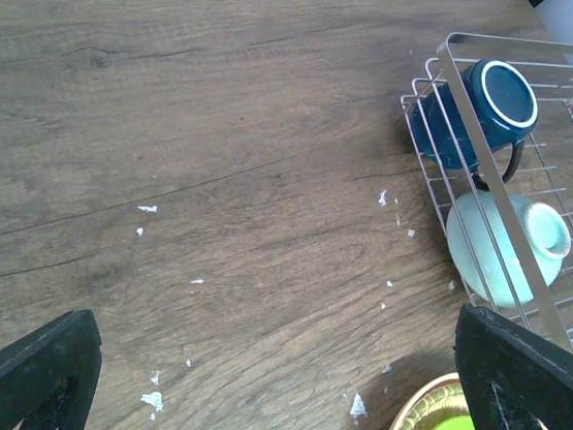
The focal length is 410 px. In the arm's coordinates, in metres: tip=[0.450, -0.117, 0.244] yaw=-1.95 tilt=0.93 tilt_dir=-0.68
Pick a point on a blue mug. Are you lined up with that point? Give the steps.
Blue mug: pixel (503, 99)
Where the gripper would land if lowered vertically: (162, 362)
Offset right in the picture: about 0.272 m
Offset up in the picture: about 0.218 m
Picture right, in the arm's axes = (cos(yaw), sin(yaw)) = (cos(-1.95), sin(-1.95)) = (-0.370, -0.929)
Picture up, in the arm's axes = (-sin(yaw), cos(yaw)) = (0.929, -0.370)
Move = offset right * picture right + offset up * picture up = 0.272 * (-0.370, -0.929) + 0.218 * (0.929, -0.370) = (0.102, -0.333) m
Target = tip + move = (0.450, -0.117) + (0.102, -0.333) = (0.552, -0.450) m
Distance to move = sqrt(0.102^2 + (-0.333)^2) = 0.348 m
Lined up (within 0.02 m)? 0.348 >= 0.02, so no
